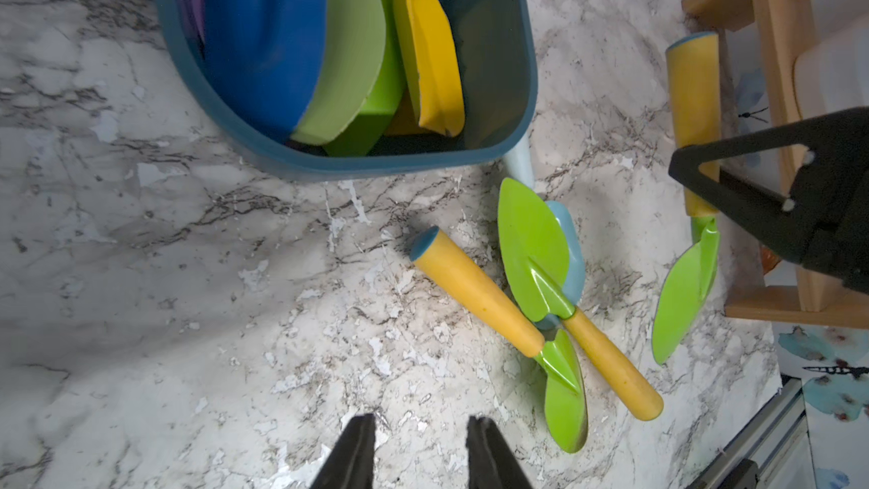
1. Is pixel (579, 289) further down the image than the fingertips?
no
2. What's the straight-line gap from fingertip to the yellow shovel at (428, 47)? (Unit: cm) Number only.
18.6
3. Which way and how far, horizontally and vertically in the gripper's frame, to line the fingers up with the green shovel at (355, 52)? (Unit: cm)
2.7 left; 9.0 up
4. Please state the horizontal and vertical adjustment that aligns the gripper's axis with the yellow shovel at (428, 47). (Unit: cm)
0.5 right; 9.3 up
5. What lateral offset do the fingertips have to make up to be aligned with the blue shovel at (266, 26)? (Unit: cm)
6.4 left
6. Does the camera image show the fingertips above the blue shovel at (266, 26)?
no
